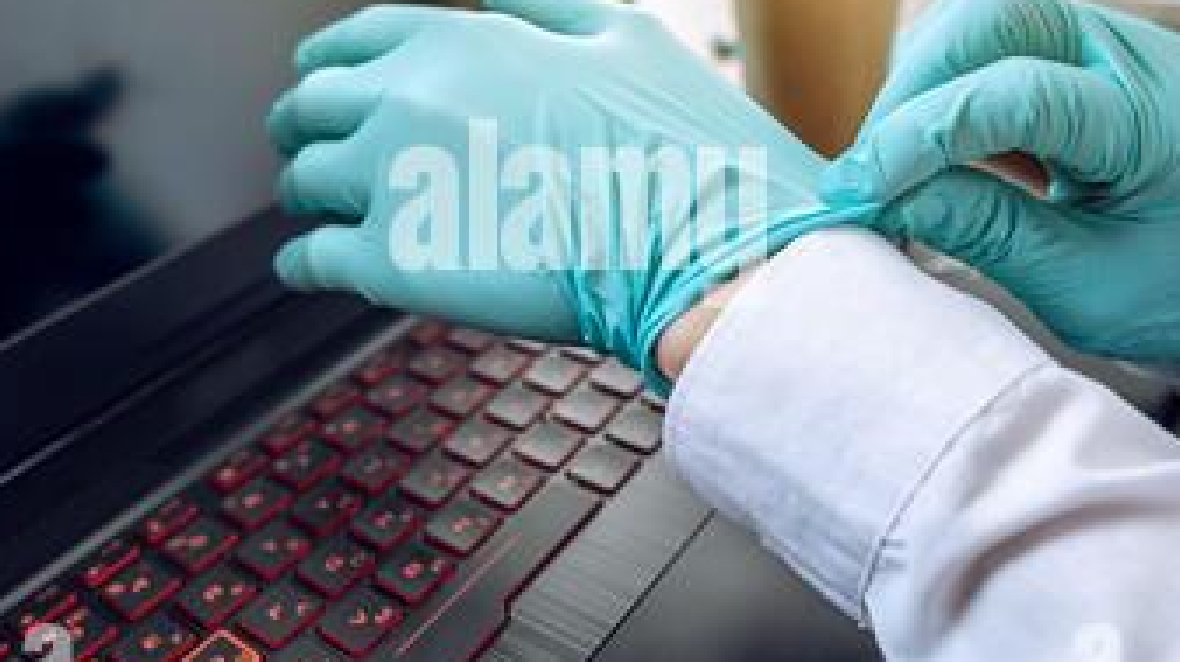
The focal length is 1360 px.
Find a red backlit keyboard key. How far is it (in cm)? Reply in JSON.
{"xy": [449, 628], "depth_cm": 39.0}
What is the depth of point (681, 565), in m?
0.41
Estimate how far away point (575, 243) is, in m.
0.41
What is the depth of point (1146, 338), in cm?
42.2
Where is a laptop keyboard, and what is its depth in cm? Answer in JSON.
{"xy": [323, 562], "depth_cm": 41.0}
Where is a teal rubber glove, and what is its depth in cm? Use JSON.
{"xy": [530, 169], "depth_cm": 43.4}
